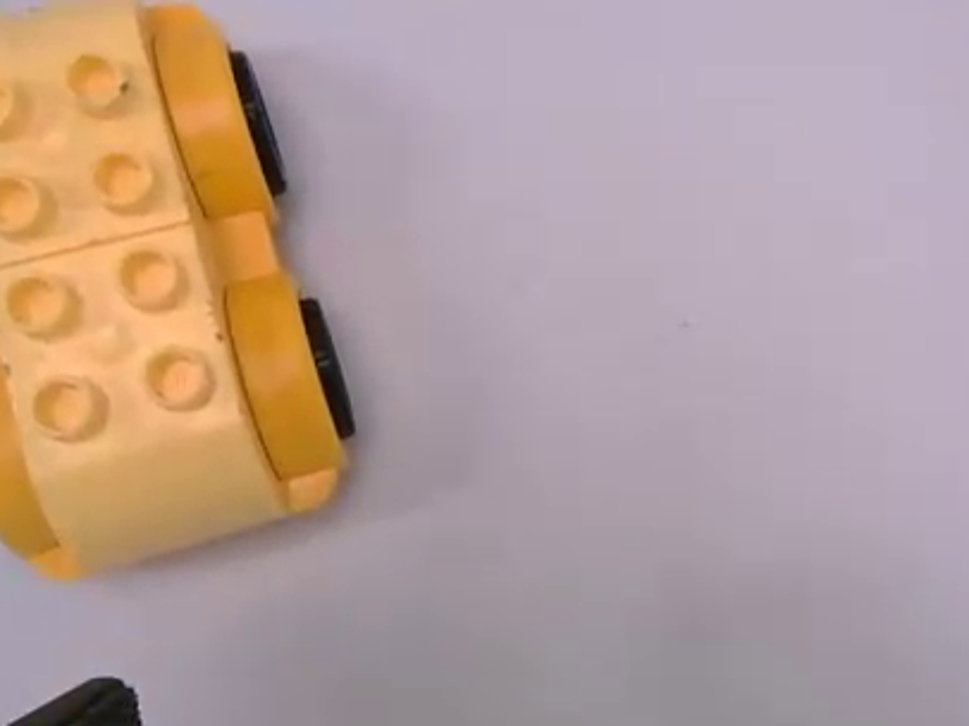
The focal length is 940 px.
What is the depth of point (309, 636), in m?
0.17
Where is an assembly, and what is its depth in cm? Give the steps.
Position in the image: (118, 278)
Edge pixels: (31, 10), (184, 547)
Span in pixels = √((184 − 31)² + (547 − 10)²) = 558 px
Actual span ≈ 8.8 cm
Distance from the camera = focal length × actual span ÷ span in pixels = 940 × 8.8 ÷ 558 = 14.8 cm
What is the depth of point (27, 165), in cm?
14.1
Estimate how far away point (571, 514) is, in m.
0.19
